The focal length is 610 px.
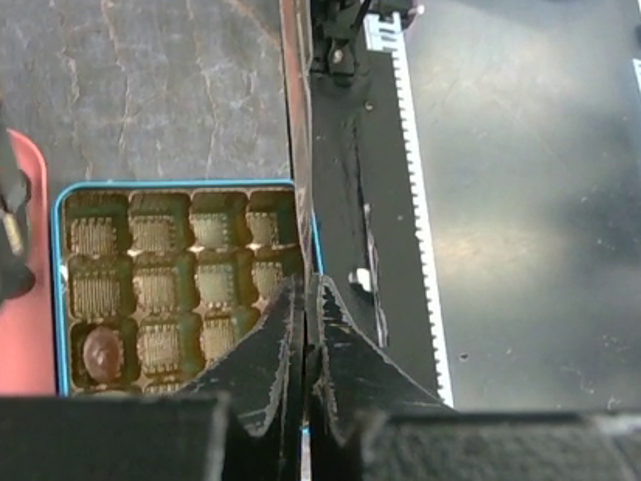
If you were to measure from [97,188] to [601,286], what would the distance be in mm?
509

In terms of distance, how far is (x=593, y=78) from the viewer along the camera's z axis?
71.2cm

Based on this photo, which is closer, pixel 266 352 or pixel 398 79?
pixel 266 352

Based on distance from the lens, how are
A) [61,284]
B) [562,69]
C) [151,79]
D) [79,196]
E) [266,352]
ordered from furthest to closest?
[562,69], [151,79], [79,196], [61,284], [266,352]

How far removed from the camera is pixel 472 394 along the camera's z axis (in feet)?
1.794

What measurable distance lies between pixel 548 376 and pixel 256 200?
33.0 cm

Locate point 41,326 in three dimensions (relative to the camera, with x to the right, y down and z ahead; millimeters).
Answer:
(-192, 59, 417)

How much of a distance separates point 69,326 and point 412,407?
0.339 meters

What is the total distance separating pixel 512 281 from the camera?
1.951 ft

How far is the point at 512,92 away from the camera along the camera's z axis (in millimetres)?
654

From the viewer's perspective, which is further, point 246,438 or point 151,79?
point 151,79

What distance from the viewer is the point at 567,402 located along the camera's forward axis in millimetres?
587

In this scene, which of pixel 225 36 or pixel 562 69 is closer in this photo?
pixel 225 36

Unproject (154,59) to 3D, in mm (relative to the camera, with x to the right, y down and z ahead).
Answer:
(-139, -151, 499)

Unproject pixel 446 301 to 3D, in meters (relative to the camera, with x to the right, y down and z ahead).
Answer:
(0.114, 0.055, 0.558)

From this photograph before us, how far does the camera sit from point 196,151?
0.496 meters

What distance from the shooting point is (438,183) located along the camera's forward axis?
0.585 metres

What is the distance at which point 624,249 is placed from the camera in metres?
0.666

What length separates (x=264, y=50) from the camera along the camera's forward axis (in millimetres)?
544

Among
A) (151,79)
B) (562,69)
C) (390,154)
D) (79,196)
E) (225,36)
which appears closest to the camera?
(79,196)

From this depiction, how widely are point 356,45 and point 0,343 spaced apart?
0.395 metres

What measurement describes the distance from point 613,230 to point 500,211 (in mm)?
153

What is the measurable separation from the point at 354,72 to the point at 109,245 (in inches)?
10.79
